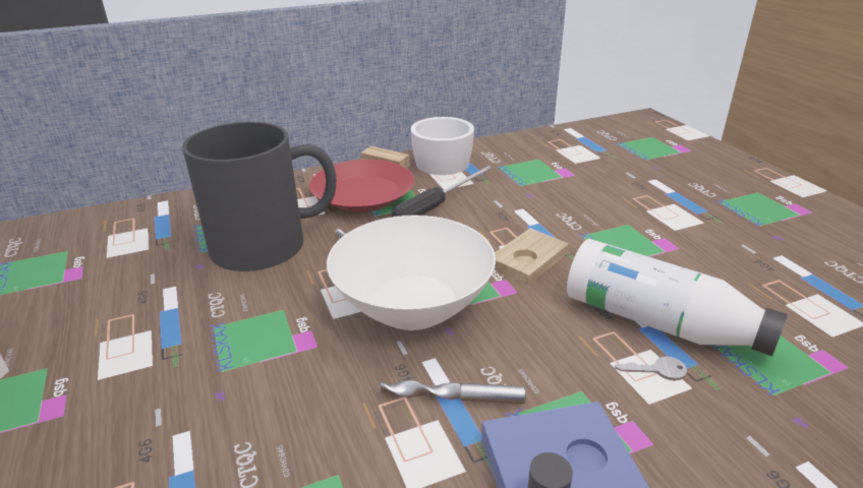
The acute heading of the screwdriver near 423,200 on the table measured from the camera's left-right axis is 48°.
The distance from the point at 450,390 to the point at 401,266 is 13.9 centimeters.
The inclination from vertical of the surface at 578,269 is 31°.
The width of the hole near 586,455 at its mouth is 2.2 centimeters.
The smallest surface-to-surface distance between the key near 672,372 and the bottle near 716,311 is 1.7 centimeters.
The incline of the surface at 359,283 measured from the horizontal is 49°.
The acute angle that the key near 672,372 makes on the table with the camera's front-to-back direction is 85°.
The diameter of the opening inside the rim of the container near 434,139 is 6.1 centimeters.
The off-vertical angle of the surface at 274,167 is 0°.
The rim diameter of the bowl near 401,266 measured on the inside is 12.1 centimeters.
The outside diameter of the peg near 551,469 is 2.0 centimeters.
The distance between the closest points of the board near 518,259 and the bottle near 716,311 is 3.3 centimeters.
